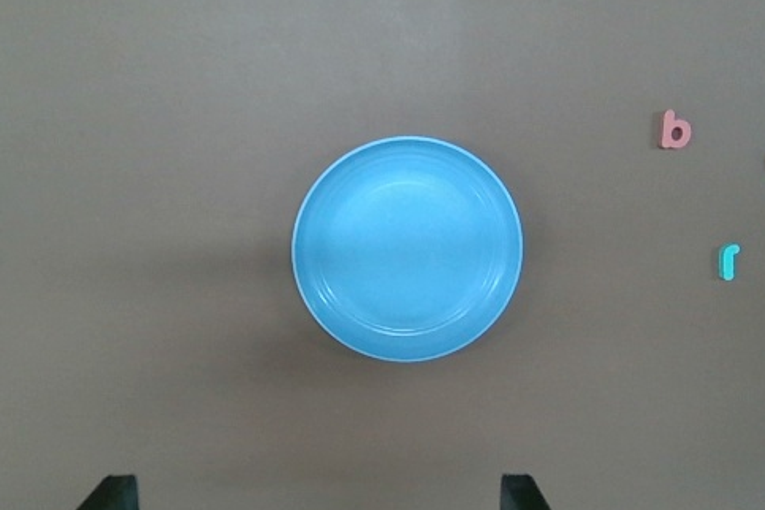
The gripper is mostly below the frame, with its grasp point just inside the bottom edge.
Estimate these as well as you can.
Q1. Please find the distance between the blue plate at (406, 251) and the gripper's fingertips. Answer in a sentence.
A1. The distance separating the blue plate at (406, 251) from the fingertips is 38.7 cm.

